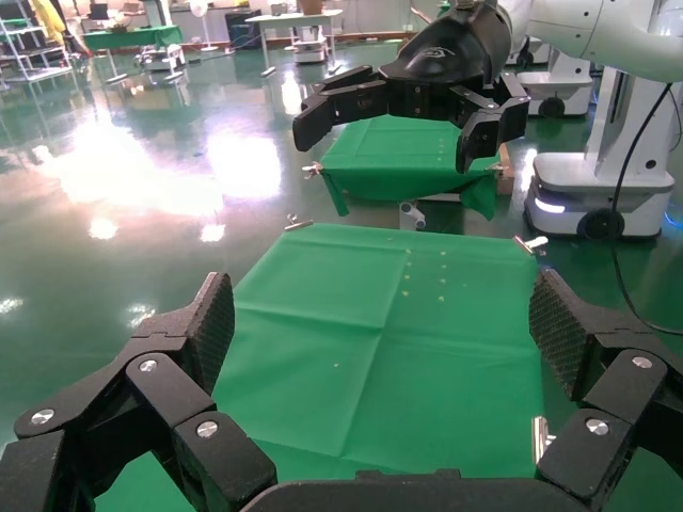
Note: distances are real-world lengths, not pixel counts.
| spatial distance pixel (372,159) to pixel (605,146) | 52.3 inches. |
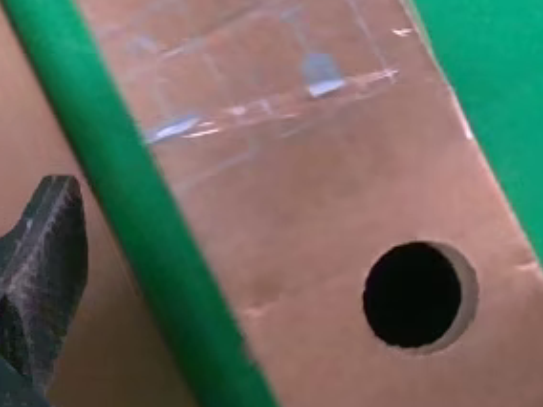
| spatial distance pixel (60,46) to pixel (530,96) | 8.5 inches. |
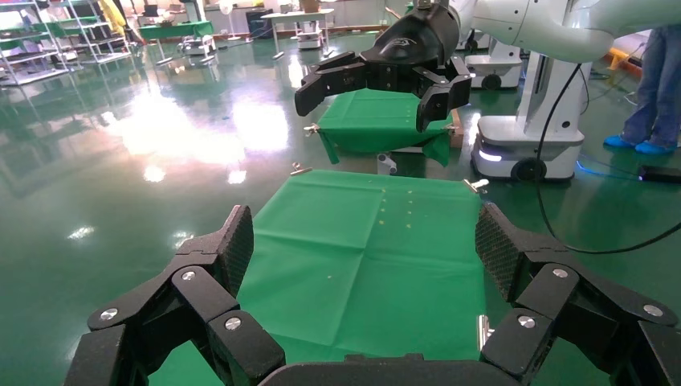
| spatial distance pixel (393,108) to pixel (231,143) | 74.6 inches. |
